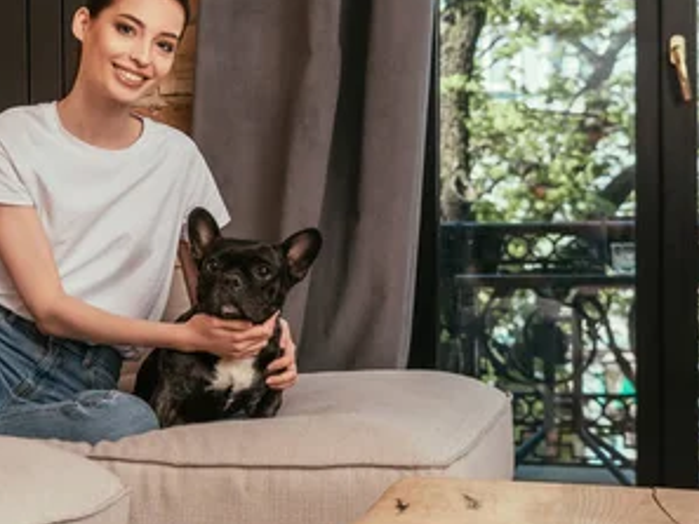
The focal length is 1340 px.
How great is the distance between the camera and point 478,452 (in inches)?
87.5

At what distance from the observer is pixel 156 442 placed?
201 cm

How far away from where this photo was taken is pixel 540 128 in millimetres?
3334

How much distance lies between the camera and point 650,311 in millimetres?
3255

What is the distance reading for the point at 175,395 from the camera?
2291mm

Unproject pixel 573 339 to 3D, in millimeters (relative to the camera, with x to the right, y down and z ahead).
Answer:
(541, 188, 3348)

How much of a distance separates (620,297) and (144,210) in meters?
1.34

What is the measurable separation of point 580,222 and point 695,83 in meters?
0.42

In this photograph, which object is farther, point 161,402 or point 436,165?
point 436,165

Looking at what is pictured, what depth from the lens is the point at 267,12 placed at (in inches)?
127

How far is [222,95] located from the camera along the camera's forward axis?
3211 mm

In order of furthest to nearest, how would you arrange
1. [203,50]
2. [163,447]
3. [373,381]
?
[203,50]
[373,381]
[163,447]

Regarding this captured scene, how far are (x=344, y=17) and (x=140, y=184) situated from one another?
0.94 m

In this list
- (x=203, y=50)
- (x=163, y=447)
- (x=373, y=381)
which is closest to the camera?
(x=163, y=447)

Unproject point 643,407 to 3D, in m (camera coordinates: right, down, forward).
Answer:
(0.69, 0.34, 3.28)

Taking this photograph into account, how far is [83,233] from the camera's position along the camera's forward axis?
2.41 m

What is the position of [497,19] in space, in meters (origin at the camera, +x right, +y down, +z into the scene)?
(0.36, -0.60, 3.35)

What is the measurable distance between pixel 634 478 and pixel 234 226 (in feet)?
3.71

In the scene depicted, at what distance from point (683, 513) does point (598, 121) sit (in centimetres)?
195

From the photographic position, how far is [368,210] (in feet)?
10.2

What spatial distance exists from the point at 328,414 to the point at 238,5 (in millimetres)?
1395

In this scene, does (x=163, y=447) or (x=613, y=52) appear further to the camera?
(x=613, y=52)
